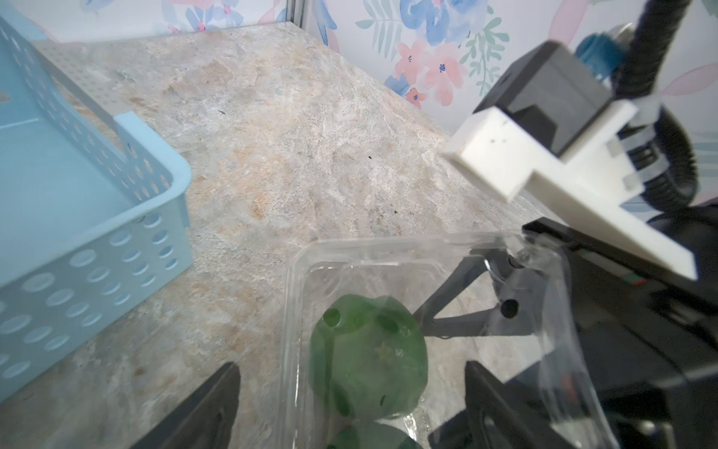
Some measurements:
please estimate depth for the surface at 166,48
(in cm) Round it. Just the number.
=> 34
Find the depth of the surface at 174,230. (in cm) Round it. Just the number.
=> 15
When you look at this photo, can you tell me which of the two, the surface at 305,170 or the surface at 82,325, is positioned farther away from the camera that took it?
=> surface at 305,170
Please report the distance between the lens and the surface at 128,161. (in cm) Round it. Just the number.
=> 17
